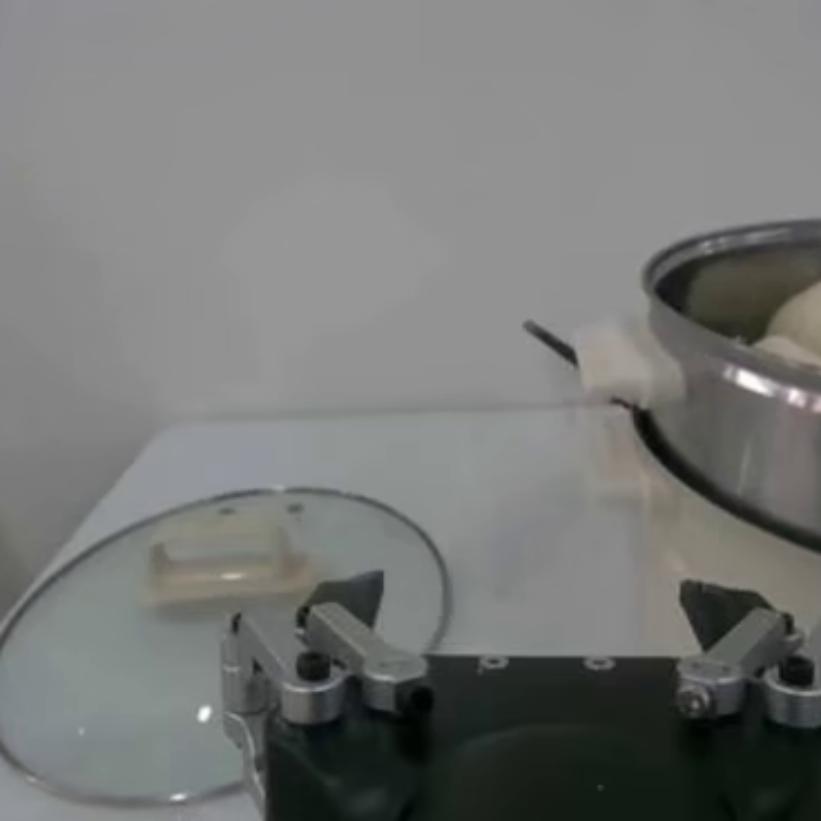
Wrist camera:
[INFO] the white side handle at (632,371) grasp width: 40 mm
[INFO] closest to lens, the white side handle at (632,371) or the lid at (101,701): The white side handle
